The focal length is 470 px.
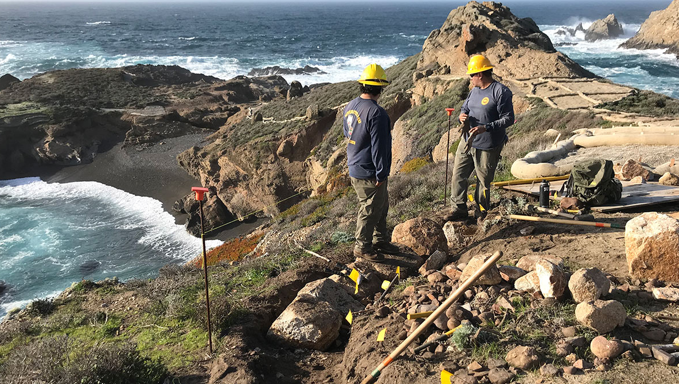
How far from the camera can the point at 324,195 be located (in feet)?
51.9

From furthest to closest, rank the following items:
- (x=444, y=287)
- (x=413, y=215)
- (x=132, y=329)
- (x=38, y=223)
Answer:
(x=38, y=223) > (x=413, y=215) > (x=132, y=329) > (x=444, y=287)

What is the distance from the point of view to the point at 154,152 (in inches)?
1023

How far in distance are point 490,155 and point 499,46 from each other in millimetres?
14418

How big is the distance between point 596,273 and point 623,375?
1034mm

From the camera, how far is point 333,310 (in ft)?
15.4

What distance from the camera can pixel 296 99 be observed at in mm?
25439

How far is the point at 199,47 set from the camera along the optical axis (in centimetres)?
6630

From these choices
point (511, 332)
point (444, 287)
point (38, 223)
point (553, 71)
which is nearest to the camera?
point (511, 332)

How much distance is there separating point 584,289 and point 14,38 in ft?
300

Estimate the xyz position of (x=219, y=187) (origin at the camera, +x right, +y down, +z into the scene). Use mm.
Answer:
(-5246, -213, 20367)

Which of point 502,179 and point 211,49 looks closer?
point 502,179

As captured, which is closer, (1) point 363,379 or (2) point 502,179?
(1) point 363,379

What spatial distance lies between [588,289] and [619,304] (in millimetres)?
305

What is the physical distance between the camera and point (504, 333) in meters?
3.70

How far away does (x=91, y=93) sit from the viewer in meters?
33.2

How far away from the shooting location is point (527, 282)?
4.14m

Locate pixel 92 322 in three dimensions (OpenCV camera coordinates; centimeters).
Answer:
(-321, 169, 599)

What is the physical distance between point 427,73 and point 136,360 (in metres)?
18.0

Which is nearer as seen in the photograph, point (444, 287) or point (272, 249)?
point (444, 287)

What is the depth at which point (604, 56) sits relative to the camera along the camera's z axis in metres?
55.0

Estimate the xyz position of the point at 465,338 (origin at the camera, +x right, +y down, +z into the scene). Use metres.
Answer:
(0.98, 1.14, 3.66)

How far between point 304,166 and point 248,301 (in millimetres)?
14407
